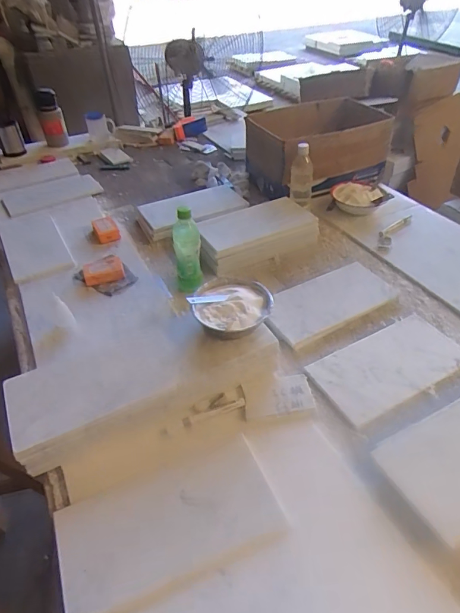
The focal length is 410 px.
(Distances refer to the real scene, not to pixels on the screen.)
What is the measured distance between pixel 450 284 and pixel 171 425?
0.74m

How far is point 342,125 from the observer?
4.018ft

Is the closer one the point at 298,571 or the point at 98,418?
the point at 298,571

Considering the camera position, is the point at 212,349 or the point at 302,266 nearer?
the point at 212,349

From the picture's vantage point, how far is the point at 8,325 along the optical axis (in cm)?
258.5

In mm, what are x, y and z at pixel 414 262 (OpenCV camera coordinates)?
(465, -112, 1032)

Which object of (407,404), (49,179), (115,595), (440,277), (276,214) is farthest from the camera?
(49,179)

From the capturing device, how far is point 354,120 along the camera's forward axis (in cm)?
121.4

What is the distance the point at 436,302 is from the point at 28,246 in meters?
1.19

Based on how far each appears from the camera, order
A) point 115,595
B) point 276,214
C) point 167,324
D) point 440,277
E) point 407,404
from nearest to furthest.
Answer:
1. point 115,595
2. point 407,404
3. point 167,324
4. point 440,277
5. point 276,214

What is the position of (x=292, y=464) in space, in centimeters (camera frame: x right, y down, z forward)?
(9.6, 24.5, 63.4)

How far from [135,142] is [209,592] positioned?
1.69 metres

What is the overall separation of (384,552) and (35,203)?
4.506 feet

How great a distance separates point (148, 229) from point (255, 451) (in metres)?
0.76

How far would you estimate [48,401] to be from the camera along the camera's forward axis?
2.222ft

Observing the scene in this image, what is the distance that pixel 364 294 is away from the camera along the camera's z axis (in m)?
0.93

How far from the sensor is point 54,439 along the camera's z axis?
2.034ft

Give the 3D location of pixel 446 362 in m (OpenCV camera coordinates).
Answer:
(0.417, 0.108, 0.788)

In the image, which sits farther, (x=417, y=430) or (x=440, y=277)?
(x=440, y=277)

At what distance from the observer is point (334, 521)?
0.56 meters

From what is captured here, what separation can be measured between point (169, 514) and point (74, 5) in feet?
8.92

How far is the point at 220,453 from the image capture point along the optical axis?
2.181 feet

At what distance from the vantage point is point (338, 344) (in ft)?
2.78
